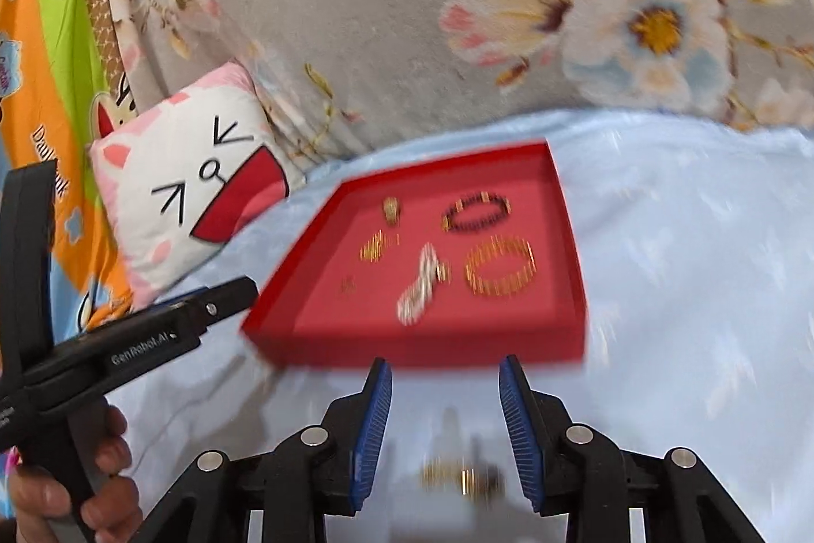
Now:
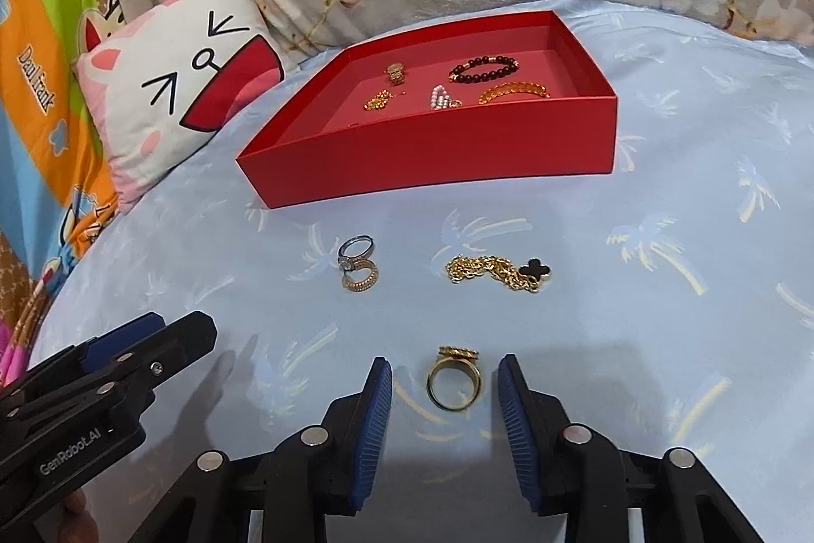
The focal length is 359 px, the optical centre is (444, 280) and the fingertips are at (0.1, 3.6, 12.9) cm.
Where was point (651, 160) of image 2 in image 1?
[630, 339]
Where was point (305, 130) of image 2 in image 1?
[304, 282]
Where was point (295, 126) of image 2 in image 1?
[293, 281]
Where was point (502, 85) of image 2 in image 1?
[491, 241]
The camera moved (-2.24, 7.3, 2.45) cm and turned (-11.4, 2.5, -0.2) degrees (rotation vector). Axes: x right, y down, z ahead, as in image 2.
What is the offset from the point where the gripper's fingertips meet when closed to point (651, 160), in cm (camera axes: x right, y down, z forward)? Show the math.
In image 1: (630, 339)
Lens distortion: too large to triangulate
Estimated depth: about 18.5 cm
Right of the camera: about 12.7 cm
Down from the camera: about -7.4 cm
From the fingertips = (right, down, depth) - fingertips = (12.7, -7.4, 18.5) - (0.1, 3.6, 12.9) = (12.6, -11.0, 5.6) cm
Would closing now pinch that exact spot? no
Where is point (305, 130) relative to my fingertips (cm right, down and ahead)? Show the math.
In image 1: (304, 282)
Lens distortion: too large to triangulate
Estimated depth: about 28.2 cm
Right of the camera: about -12.4 cm
Down from the camera: about -13.4 cm
From the fingertips = (right, down, depth) - fingertips = (-12.4, -13.4, 28.2) - (0.1, 3.6, 12.9) = (-12.5, -17.0, 15.3) cm
Would closing now pinch that exact spot? no
